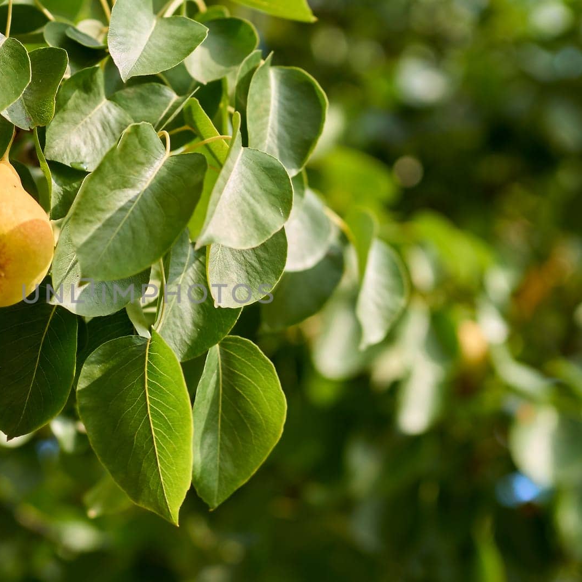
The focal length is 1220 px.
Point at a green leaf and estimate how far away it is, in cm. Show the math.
Position in the image: (139, 420)
Edges: (119, 339), (168, 520)
Size in the image = sqrt((168 - 119)^2 + (520 - 339)^2) = 188 px
Real size ≈ 8.3 cm
Depth = focal length * real size / size in the image = 1220 * 8.3 / 188 = 53.9 cm
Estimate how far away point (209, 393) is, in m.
0.58
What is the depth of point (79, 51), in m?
0.61
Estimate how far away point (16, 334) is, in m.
0.55
